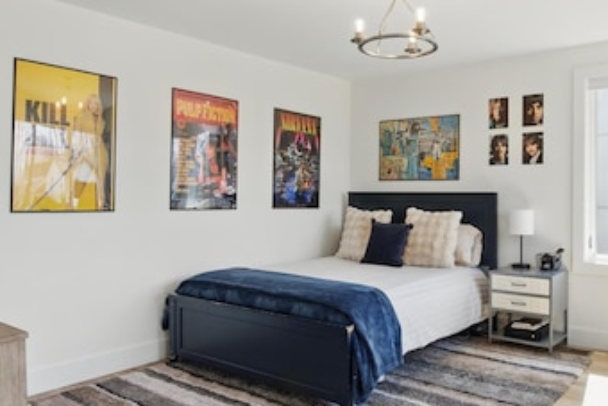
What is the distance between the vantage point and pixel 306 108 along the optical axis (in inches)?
206

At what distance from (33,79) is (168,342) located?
1939 millimetres

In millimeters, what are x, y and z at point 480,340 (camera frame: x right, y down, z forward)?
(1446, 1124, 4403)

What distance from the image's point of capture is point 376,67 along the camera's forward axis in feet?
16.5

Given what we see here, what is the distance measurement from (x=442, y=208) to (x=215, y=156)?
1.98 metres

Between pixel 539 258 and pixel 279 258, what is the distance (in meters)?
2.21

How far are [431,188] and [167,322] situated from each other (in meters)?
2.52

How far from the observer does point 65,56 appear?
3696 mm

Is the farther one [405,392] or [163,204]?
[163,204]

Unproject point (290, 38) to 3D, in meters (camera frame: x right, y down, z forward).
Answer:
(-0.08, -1.23, 4.21)

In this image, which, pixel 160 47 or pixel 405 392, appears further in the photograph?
pixel 160 47

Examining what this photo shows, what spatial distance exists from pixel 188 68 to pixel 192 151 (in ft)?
2.02

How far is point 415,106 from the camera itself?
517 cm

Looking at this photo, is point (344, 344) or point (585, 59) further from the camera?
point (585, 59)

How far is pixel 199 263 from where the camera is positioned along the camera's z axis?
14.5 ft

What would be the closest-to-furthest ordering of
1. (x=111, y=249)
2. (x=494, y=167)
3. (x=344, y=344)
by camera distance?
(x=344, y=344)
(x=111, y=249)
(x=494, y=167)

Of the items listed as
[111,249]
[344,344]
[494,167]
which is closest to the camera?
[344,344]

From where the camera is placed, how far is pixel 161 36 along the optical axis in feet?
13.7

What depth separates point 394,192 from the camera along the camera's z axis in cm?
525

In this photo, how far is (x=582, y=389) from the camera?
3.27 metres

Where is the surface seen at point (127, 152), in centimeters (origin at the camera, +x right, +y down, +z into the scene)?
(-117, -34, 399)

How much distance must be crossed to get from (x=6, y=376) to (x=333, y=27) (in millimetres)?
2878

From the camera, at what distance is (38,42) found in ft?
11.8
